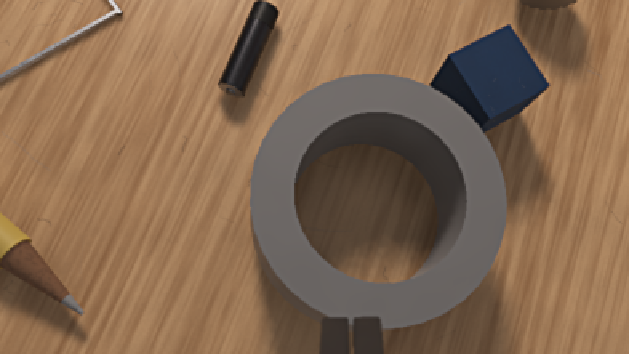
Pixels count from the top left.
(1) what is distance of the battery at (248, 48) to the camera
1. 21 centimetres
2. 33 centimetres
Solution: 2
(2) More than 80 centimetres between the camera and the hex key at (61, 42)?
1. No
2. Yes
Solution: 1
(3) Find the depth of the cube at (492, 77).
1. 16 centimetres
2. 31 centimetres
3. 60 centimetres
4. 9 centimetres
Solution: 2
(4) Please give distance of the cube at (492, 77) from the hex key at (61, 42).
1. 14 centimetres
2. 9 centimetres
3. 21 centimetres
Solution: 3
